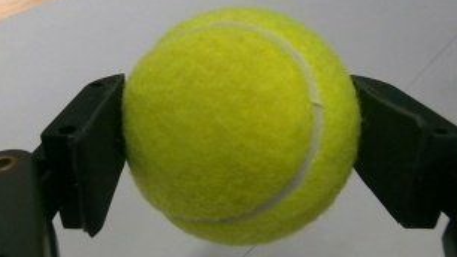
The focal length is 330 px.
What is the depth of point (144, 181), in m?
0.095
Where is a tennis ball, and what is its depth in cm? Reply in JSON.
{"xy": [242, 115], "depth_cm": 7.9}
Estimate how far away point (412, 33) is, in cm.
31.7
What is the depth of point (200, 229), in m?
0.092
